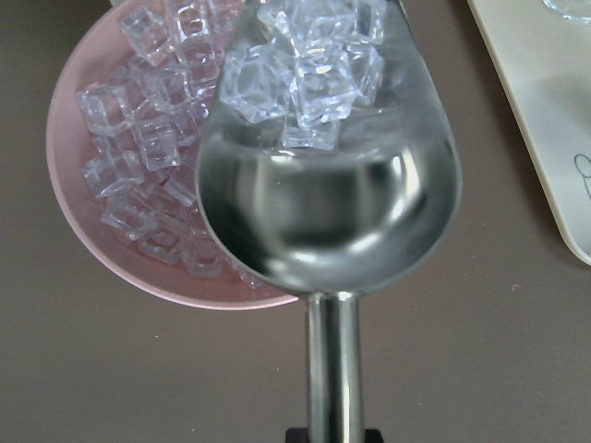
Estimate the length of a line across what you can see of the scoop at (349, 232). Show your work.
Physical size ≈ 9.4 cm
Endpoints: (258, 276), (460, 180)
Size in pixels = √((460 - 258)² + (276 - 180)²) = 224 px
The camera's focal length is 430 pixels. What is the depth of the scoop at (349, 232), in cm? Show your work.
Distance = focal length × physical size / size in pixels = 430 × 9.4 / 224 = 18.0 cm
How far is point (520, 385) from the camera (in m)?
0.273
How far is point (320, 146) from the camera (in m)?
0.181
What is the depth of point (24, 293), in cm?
28.6
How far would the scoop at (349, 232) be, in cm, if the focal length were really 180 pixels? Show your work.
Distance = focal length × physical size / size in pixels = 180 × 9.4 / 224 = 7.6 cm
